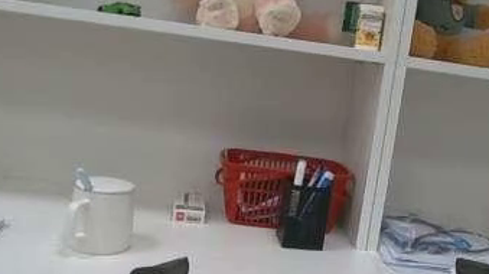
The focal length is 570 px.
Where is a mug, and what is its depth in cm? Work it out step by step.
Position in the image: (104, 214)
Endpoints: (69, 208), (133, 222)
Span in pixels = sqrt((133 - 69)^2 + (222 - 208)^2) = 66 px
True span: about 9.4 cm
Distance from the camera = focal length * true span / span in pixels = 570 * 9.4 / 66 = 81.2 cm
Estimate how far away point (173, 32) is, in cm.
90.2
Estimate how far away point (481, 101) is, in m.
1.23
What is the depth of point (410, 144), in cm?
122.6
